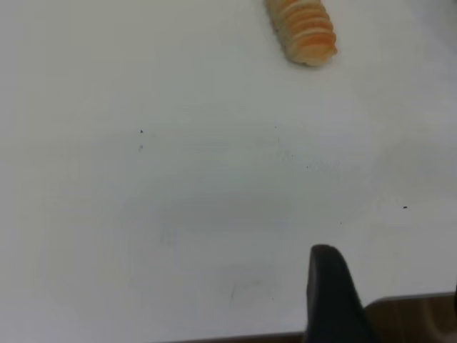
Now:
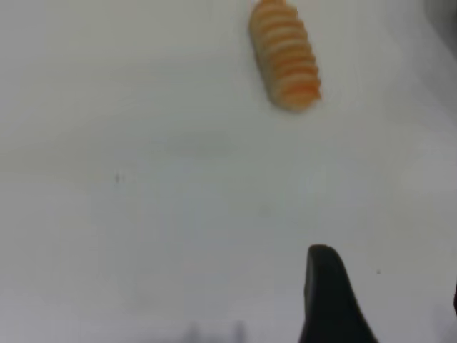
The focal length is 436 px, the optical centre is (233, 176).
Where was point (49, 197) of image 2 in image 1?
[77, 152]
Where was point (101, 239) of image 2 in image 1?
[127, 187]
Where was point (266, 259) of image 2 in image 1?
[289, 201]
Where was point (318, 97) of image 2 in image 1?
[335, 51]
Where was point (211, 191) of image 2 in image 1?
[232, 142]
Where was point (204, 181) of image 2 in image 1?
[225, 133]
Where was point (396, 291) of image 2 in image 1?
[425, 228]
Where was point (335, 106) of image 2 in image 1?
[352, 62]
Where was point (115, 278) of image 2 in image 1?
[140, 222]
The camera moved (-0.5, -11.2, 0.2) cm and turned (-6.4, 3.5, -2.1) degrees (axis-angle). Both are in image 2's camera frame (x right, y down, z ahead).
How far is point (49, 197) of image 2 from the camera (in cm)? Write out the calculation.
In image 1: (77, 152)
Lens distortion: small
With the camera's turn undone = (77, 152) rotated by (6.4, -3.5, 2.1) degrees = (46, 95)
Shift in y = 95 - 197 = -102 px
Pixels from centre = 95 - 176 = -81 px
Depth = (focal length * move down - pixels from centre * move ahead) / shift = (436 * (-11.2) - (-81) * 0.2) / (-102) = (-4883.2 - (-16.2)) / (-102) = -4867 / (-102) = 47.7 cm
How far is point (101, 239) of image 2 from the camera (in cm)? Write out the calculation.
In image 1: (127, 187)
Lens distortion: small
With the camera's turn undone = (127, 187) rotated by (6.4, -3.5, 2.1) degrees = (98, 133)
Shift in y = 133 - 239 = -106 px
Pixels from centre = 133 - 176 = -43 px
Depth = (focal length * move down - pixels from centre * move ahead) / shift = (436 * (-11.2) - (-43) * 0.2) / (-106) = (-4883.2 - (-8.6)) / (-106) = -4874.6 / (-106) = 46.0 cm
